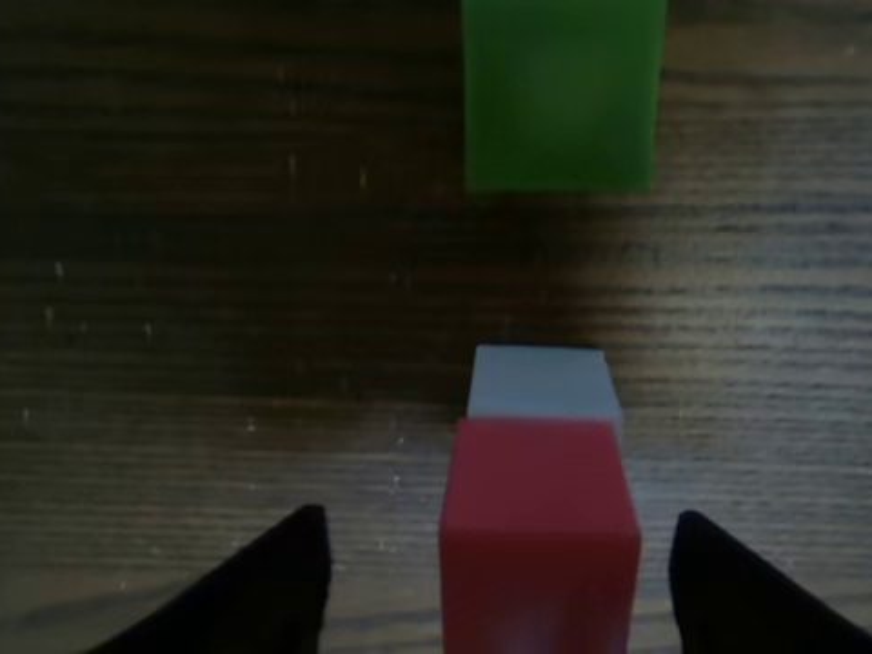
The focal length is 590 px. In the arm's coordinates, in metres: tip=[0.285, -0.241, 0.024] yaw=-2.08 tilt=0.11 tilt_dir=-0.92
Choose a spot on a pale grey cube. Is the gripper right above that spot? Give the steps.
Pale grey cube: pixel (544, 386)
Going straight down, the gripper lands at: (493, 546)
Offset right in the picture: about 0.009 m
Offset up in the picture: about 0.020 m
Picture right, in the arm's axes = (cos(yaw), sin(yaw)) = (cos(-2.08), sin(-2.08)) = (-0.487, -0.873)
Picture up, in the arm's axes = (-sin(yaw), cos(yaw)) = (0.873, -0.487)
Move = offset right * picture right + offset up * picture up = 0.009 * (-0.487, -0.873) + 0.020 * (0.873, -0.487) = (0.013, -0.018) m
Target = tip + move = (0.285, -0.241) + (0.013, -0.018) = (0.298, -0.259) m
Length of the move = sqrt(0.013^2 + (-0.018)^2) = 0.022 m
Lined up (within 0.02 m)? 0.022 >= 0.02, so no
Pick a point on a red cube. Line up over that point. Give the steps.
Red cube: pixel (535, 535)
Going straight down, the gripper lands at: (493, 546)
Offset right in the picture: about 0.006 m
Offset up in the picture: about 0.018 m
Picture right, in the arm's axes = (cos(yaw), sin(yaw)) = (cos(-2.08), sin(-2.08)) = (-0.487, -0.873)
Picture up, in the arm's axes = (-sin(yaw), cos(yaw)) = (0.873, -0.487)
Move = offset right * picture right + offset up * picture up = 0.006 * (-0.487, -0.873) + 0.018 * (0.873, -0.487) = (0.013, -0.014) m
Target = tip + move = (0.285, -0.241) + (0.013, -0.014) = (0.298, -0.255) m
Length of the move = sqrt(0.013^2 + (-0.014)^2) = 0.019 m
Already lined up (within 0.02 m)? 0.019 < 0.02, so yes
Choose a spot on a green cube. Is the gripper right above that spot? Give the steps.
Green cube: pixel (564, 91)
Going straight down, the gripper lands at: (493, 546)
Offset right in the picture: about 0.011 m
Offset up in the picture: about 0.069 m
Picture right, in the arm's axes = (cos(yaw), sin(yaw)) = (cos(-2.08), sin(-2.08)) = (-0.487, -0.873)
Picture up, in the arm's axes = (-sin(yaw), cos(yaw)) = (0.873, -0.487)
Move = offset right * picture right + offset up * picture up = 0.011 * (-0.487, -0.873) + 0.069 * (0.873, -0.487) = (0.055, -0.043) m
Target = tip + move = (0.285, -0.241) + (0.055, -0.043) = (0.340, -0.284) m
Length of the move = sqrt(0.055^2 + (-0.043)^2) = 0.070 m
Lined up (within 0.02 m)? 0.070 >= 0.02, so no
